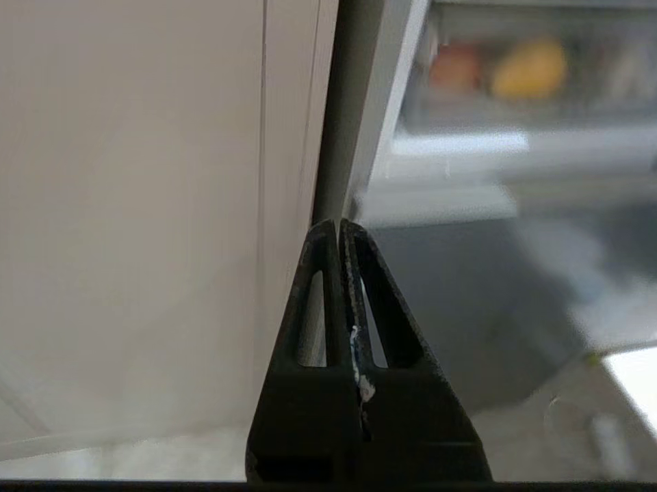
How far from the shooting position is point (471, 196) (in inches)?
21.87

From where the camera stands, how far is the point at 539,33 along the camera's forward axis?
0.493 meters

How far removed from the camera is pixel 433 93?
20.12 inches

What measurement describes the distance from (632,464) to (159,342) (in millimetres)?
1135

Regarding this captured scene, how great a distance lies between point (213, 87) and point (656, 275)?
798 millimetres

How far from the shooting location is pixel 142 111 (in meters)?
0.412

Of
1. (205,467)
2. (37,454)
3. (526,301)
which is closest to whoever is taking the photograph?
(526,301)

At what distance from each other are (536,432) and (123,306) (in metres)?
1.064

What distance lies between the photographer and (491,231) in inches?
22.15

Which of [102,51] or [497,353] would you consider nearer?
[102,51]

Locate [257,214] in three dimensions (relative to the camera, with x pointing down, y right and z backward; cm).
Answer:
(-4.0, -8.9, -54.9)

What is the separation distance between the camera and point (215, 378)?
0.831 m

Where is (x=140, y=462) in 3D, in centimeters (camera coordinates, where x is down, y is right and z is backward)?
(51.6, -44.8, -101.0)

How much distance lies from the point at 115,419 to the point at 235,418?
262mm

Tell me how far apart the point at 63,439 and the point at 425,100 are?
92.1 centimetres

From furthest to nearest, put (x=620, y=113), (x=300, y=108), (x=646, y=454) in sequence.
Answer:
(x=646, y=454)
(x=620, y=113)
(x=300, y=108)

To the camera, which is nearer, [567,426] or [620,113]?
[620,113]

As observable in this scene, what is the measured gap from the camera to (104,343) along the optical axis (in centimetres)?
65.1

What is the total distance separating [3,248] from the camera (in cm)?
47.3

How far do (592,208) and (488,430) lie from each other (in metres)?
0.771

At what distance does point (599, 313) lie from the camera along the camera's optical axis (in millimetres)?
855

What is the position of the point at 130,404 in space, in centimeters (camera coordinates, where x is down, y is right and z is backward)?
(30.5, -37.9, -81.3)
